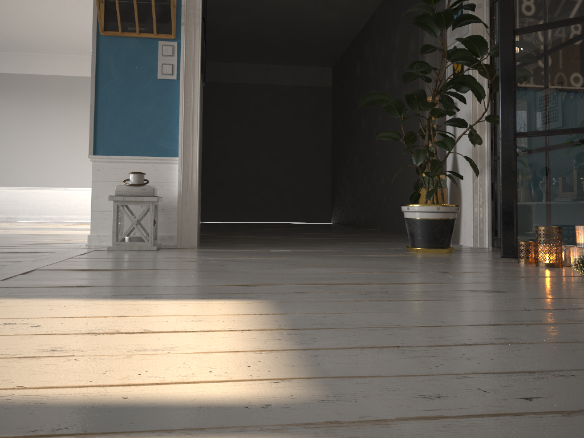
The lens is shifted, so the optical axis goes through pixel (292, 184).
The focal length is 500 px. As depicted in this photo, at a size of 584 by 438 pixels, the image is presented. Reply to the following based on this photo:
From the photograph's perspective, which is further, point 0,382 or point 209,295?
point 209,295

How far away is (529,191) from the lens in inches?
103

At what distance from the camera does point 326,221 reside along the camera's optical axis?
379 inches

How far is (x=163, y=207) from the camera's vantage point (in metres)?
3.37

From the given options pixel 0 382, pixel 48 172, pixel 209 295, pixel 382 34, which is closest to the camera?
pixel 0 382

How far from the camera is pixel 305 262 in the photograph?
2.44 m

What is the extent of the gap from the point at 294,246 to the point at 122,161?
4.21ft

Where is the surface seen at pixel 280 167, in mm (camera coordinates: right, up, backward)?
(-210, 313, -9548)

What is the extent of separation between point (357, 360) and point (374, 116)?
20.4ft

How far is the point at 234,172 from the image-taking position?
9.43 metres

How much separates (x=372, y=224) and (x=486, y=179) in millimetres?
3358

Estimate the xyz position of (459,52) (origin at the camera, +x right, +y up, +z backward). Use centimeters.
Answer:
(103, 81, -309)

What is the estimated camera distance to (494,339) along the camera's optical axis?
39.8 inches

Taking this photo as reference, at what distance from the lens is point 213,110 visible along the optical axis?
371 inches

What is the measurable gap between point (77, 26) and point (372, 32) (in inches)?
175

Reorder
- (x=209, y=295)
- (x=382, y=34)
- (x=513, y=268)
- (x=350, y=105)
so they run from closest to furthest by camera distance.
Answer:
(x=209, y=295) < (x=513, y=268) < (x=382, y=34) < (x=350, y=105)

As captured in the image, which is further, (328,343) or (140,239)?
(140,239)

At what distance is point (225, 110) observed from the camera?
9.46m

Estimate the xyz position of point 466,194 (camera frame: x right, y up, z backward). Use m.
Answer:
(1.29, -0.08, -3.73)

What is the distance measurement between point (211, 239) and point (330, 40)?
5063mm

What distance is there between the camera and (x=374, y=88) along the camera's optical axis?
22.7 ft

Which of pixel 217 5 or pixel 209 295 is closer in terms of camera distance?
pixel 209 295

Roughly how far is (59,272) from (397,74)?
191 inches
